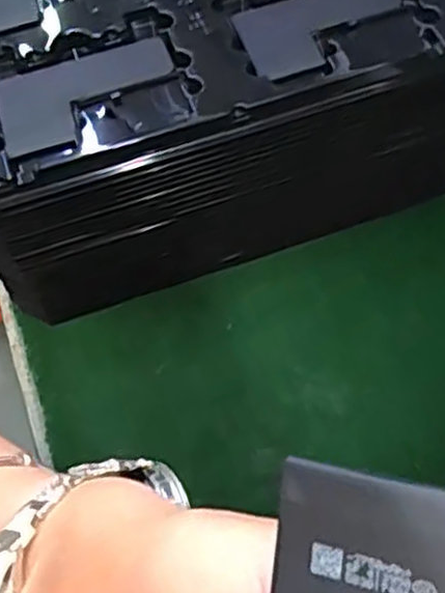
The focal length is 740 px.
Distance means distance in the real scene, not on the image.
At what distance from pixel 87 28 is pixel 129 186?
0.10 m

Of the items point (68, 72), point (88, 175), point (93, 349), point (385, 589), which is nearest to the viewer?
point (385, 589)

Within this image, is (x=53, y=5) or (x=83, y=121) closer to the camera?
(x=83, y=121)

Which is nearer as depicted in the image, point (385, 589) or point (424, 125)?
point (385, 589)

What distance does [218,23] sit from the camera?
0.40m

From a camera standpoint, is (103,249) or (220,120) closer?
(220,120)

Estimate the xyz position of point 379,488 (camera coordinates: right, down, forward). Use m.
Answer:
(0.029, 0.035, 0.138)

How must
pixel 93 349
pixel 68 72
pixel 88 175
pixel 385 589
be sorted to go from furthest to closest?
pixel 93 349, pixel 68 72, pixel 88 175, pixel 385 589

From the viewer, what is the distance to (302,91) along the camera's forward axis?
37.1 centimetres

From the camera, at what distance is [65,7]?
42.1cm

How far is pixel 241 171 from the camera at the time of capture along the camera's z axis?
40.2cm

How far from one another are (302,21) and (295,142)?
7.2cm

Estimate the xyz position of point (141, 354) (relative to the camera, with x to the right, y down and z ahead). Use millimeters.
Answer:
(-48, 34, 453)

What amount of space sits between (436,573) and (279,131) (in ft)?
0.93

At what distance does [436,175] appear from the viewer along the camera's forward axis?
1.520 feet

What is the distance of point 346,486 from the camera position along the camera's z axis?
0.459ft

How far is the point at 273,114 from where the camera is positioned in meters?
0.37

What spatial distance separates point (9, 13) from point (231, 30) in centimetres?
13.4

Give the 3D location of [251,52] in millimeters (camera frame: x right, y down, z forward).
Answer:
(15, -131, 385)

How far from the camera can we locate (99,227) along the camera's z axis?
0.40 meters

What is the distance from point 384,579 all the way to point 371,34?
0.33m

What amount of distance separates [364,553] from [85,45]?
342 millimetres

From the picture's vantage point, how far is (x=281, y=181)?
1.373 feet
